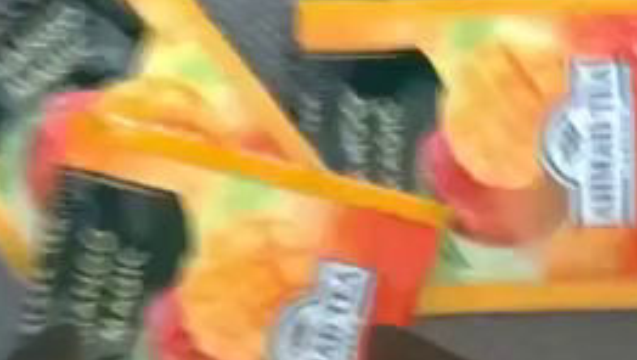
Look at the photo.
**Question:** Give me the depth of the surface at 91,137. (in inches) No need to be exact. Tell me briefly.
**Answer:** Depth: 6 inches.

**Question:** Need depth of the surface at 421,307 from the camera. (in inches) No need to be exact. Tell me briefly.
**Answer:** Maybe 7 inches.

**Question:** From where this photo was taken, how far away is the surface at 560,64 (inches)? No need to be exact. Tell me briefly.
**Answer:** Close to 7 inches.

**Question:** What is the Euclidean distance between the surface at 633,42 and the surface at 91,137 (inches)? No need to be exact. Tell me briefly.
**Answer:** Estimated: 4 inches.

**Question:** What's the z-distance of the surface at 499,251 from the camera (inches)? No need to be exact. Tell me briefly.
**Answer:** Maybe 7 inches.

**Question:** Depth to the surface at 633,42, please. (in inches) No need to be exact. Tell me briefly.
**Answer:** 7 inches.

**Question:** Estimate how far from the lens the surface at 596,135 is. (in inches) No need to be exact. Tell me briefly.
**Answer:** Its depth is about 7 inches.

